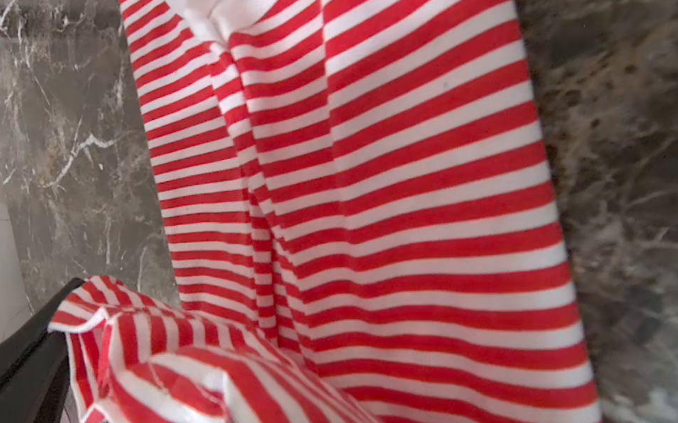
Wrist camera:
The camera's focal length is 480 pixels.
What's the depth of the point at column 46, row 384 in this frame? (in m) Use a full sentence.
Seen from the camera, the point at column 46, row 384 lies at a depth of 0.177 meters.
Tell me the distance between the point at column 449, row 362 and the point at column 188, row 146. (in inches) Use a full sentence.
distance from the point at column 449, row 362 to the point at column 188, row 146 is roughly 5.9 inches
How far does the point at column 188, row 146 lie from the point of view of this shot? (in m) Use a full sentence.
The camera sees the point at column 188, row 146 at a depth of 0.226 meters.
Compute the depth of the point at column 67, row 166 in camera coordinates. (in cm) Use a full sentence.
The point at column 67, row 166 is at a depth of 37.2 centimeters.
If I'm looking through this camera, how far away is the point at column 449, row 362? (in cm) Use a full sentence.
Along the camera's viewing axis, the point at column 449, row 362 is 14.9 centimeters out.
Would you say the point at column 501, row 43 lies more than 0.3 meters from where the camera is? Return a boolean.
false
